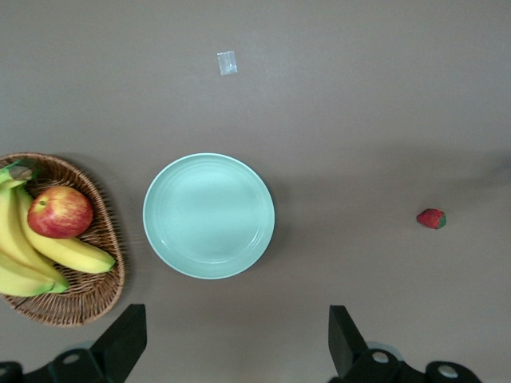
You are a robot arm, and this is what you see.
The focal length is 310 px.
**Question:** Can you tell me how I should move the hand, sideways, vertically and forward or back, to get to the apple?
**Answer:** 25.1 centimeters to the left, 1.8 centimeters up, 24.4 centimeters forward

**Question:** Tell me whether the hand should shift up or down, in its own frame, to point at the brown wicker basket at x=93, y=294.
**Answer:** down

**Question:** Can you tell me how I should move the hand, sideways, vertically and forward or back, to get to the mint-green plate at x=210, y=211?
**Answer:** 6.4 centimeters to the left, 0.8 centimeters up, 32.1 centimeters forward

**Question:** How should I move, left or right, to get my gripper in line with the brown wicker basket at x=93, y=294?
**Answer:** left

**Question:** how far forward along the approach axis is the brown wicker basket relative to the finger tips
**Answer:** 32.9 centimeters

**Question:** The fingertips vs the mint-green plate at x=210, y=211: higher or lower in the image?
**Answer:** lower

